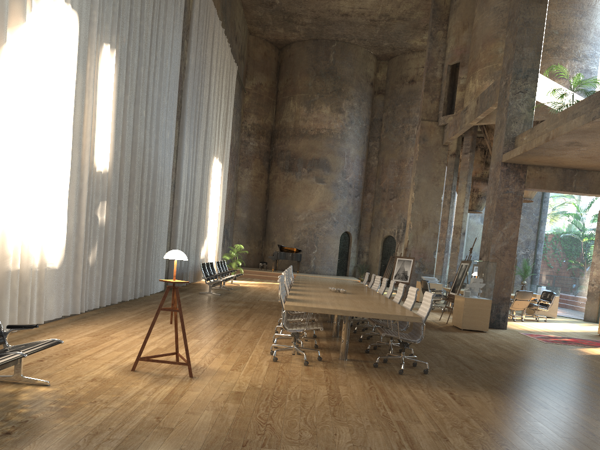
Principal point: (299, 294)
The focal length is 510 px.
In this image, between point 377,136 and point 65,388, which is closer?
point 65,388

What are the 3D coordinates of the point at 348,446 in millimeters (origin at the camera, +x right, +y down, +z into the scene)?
(354, 1113, 3768)

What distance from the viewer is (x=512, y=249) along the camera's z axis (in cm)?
1201

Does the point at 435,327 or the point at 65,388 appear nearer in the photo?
the point at 65,388

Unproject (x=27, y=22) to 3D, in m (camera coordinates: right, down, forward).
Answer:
(-3.20, -3.20, 6.05)

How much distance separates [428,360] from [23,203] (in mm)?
5778

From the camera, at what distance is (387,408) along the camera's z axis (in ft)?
15.8

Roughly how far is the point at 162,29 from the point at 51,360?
8599 millimetres

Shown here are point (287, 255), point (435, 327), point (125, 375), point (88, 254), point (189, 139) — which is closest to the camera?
point (125, 375)

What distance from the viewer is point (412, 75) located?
25140 millimetres

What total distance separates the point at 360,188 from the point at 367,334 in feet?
62.6

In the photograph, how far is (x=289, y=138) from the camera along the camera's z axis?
83.7 ft

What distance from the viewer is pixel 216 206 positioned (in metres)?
19.3

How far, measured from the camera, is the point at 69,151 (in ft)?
24.2

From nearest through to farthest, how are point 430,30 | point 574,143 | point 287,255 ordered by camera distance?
1. point 574,143
2. point 430,30
3. point 287,255

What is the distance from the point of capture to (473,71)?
52.5ft

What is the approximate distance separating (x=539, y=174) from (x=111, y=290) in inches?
381

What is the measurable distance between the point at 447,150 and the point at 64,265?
49.1 feet

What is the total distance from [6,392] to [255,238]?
2256cm

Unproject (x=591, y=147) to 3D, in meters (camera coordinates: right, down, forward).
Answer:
(5.52, -2.79, 9.74)

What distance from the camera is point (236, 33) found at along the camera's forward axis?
21228 mm

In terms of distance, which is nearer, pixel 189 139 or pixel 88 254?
pixel 88 254

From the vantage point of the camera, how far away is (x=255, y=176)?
26.0 meters
